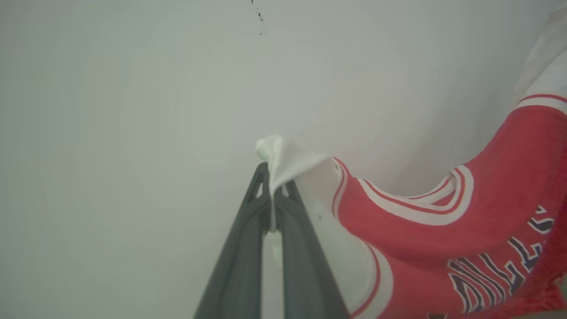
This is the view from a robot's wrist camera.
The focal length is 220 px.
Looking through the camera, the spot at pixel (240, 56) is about 13in away.
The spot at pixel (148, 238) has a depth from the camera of 11in.
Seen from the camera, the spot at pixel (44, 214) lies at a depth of 10in.
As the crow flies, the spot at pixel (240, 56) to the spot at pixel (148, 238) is 12in.
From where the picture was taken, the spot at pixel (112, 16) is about 12in away.
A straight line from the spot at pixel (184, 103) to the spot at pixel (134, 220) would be 7in long.
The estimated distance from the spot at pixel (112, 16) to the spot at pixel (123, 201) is 10in.
